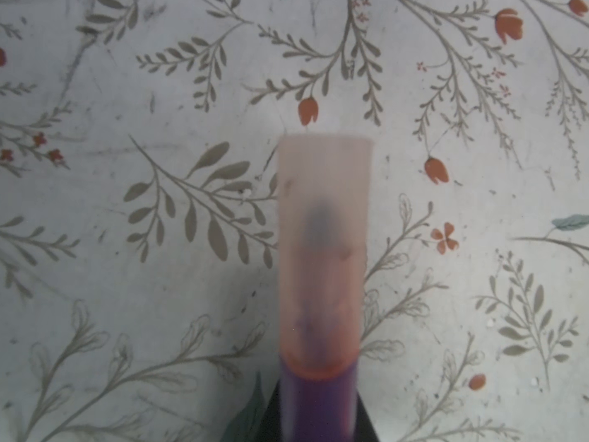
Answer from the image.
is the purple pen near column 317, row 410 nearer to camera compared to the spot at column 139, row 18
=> yep
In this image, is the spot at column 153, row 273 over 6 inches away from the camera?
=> nope
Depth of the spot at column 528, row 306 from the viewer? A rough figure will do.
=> 0.11 metres
